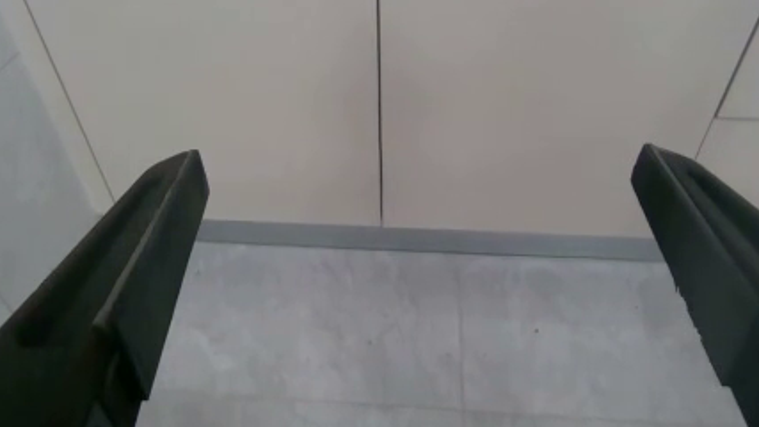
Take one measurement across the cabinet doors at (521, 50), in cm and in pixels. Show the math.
Physical size ≈ 40.1 cm
Opposite edges: (383, 50), (740, 50)
Apparent size = 740 - 383 = 357 px
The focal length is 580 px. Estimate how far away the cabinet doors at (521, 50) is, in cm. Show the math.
Distance = focal length * physical size / apparent size = 580 * 40.1 / 357 = 65.1 cm
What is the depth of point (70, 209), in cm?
82.3
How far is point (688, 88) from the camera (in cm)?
67.6
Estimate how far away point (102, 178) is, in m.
0.843
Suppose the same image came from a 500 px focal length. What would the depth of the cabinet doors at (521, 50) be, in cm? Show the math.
Distance = focal length * physical size / apparent size = 500 * 40.1 / 357 = 56.2 cm
